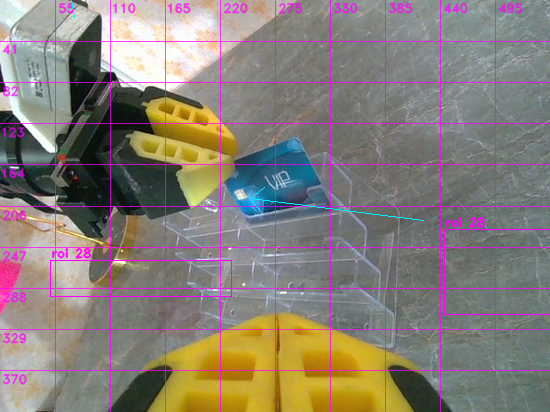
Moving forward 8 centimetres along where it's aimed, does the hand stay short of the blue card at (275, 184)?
Yes
